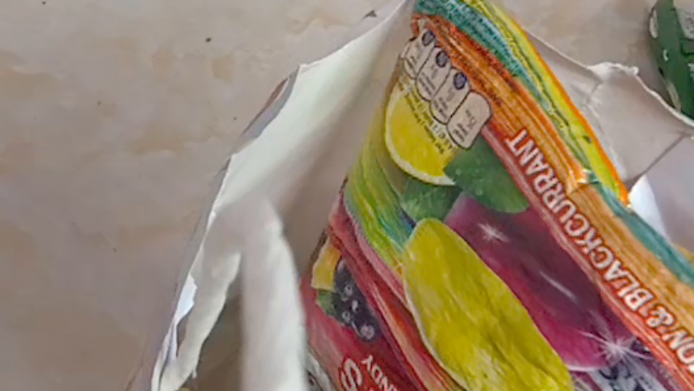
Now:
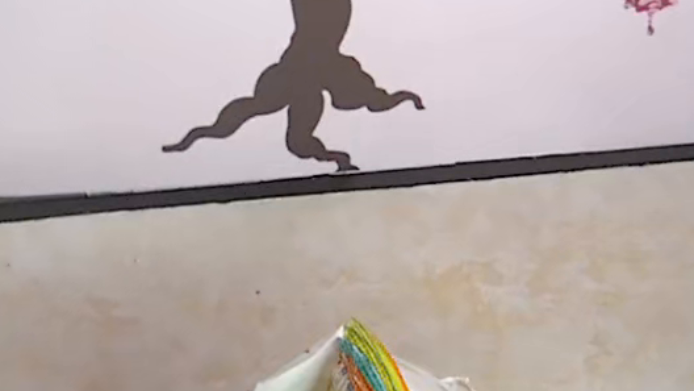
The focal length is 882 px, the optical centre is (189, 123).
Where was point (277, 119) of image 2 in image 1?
out of view
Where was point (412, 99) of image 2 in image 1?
out of view
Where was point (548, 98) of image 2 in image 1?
out of view
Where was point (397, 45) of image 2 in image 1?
out of view
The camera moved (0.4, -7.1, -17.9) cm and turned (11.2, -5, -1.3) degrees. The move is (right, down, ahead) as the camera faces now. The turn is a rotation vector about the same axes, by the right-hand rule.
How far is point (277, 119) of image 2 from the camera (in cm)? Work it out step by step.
Same point in image 1: out of view, so can't triangulate
Depth by eye ≈ 81.4 cm
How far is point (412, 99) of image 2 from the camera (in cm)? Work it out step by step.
Same point in image 1: out of view, so can't triangulate
Depth by eye ≈ 83.6 cm
